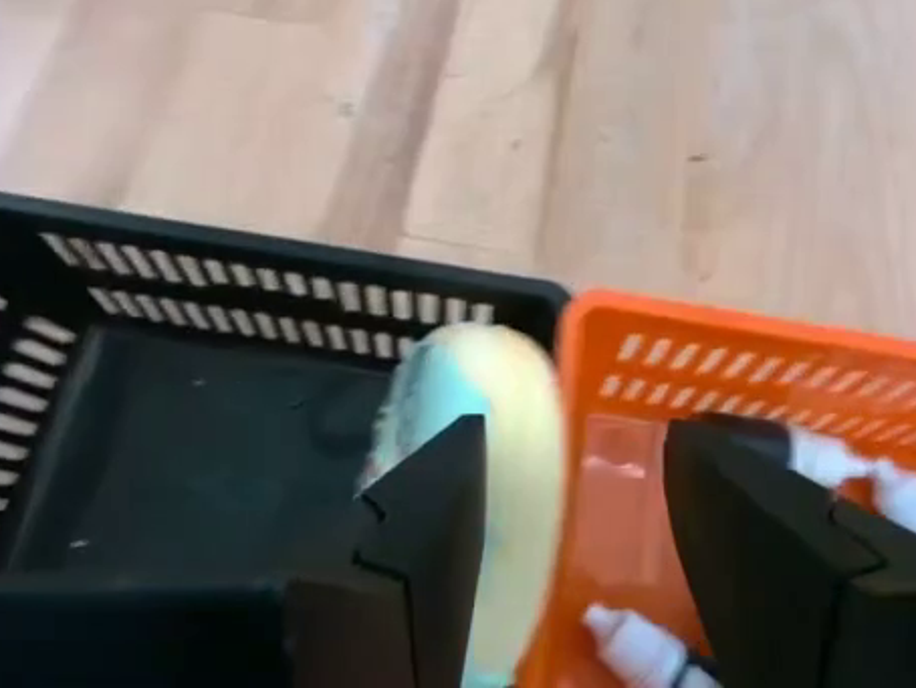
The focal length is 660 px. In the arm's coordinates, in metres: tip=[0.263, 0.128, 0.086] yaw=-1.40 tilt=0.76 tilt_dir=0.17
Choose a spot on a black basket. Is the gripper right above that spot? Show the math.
Black basket: pixel (128, 366)
Going straight down, the gripper lands at: (571, 449)
Offset right in the picture: about -0.124 m
Offset up in the picture: about 0.040 m
Picture right, in the arm's axes = (cos(yaw), sin(yaw)) = (cos(-1.40), sin(-1.40)) = (0.170, -0.985)
Picture up, in the arm's axes = (-sin(yaw), cos(yaw)) = (0.985, 0.170)
Move = offset right * picture right + offset up * picture up = -0.124 * (0.170, -0.985) + 0.040 * (0.985, 0.170) = (0.018, 0.129) m
New position = tip + move = (0.263, 0.128) + (0.018, 0.129) = (0.281, 0.257) m
Length of the move = sqrt(0.018^2 + 0.129^2) = 0.130 m
Lined up (within 0.02 m)? 0.130 >= 0.02, so no
